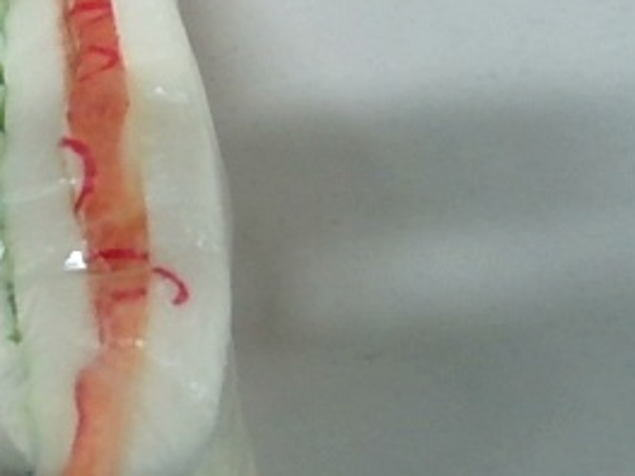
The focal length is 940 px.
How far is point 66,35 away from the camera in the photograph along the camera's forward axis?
15.0 centimetres

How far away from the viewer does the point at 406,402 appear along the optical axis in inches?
9.98

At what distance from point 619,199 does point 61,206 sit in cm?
15.6

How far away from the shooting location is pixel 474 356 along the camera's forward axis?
253 millimetres

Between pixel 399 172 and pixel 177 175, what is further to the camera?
pixel 399 172

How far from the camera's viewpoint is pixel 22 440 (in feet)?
0.418

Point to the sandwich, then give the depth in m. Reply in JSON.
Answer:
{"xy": [80, 281], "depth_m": 0.135}

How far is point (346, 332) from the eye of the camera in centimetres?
24.6

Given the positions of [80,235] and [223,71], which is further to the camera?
[223,71]

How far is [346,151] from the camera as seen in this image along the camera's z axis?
0.234 metres

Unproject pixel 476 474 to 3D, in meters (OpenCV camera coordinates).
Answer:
(0.040, 0.061, 0.261)

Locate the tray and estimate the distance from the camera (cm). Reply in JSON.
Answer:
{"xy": [546, 37], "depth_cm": 23.3}

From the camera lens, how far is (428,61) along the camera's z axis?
23.1 centimetres

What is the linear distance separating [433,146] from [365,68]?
0.026 meters

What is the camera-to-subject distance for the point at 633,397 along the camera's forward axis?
0.261 meters

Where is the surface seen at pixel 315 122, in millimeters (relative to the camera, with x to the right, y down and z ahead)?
(-1, -29, 231)

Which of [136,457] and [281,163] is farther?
[281,163]

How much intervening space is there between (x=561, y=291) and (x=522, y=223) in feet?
0.068
